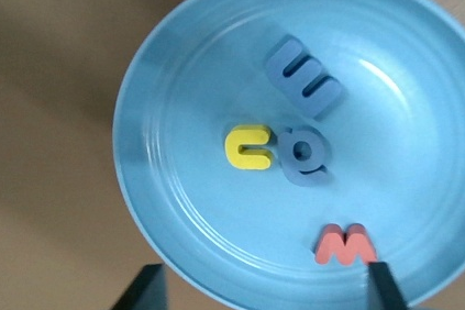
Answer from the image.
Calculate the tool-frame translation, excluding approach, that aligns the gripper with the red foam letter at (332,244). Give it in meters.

0.033 to the right, 0.020 down

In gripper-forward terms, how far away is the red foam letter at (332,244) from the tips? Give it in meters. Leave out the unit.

0.077

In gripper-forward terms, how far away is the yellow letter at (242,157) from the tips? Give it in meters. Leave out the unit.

0.067

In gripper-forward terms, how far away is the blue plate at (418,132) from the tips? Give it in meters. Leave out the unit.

0.060

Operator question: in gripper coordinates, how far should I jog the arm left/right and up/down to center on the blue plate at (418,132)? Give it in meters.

0.075 to the right, 0.047 up

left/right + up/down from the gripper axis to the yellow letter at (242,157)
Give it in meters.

0.016 to the left, 0.032 up

